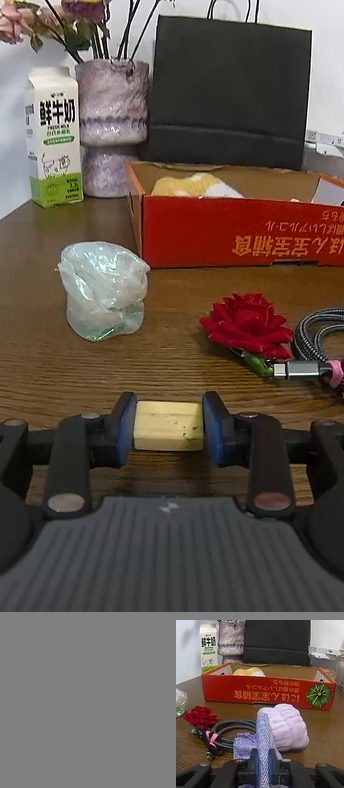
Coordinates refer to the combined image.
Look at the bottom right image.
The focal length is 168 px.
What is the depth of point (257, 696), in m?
0.393
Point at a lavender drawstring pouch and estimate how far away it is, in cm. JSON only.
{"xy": [263, 751], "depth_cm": 12.6}
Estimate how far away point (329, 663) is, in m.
0.543
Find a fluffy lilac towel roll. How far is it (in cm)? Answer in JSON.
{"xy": [286, 728], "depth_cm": 21.5}
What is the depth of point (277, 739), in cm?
21.3
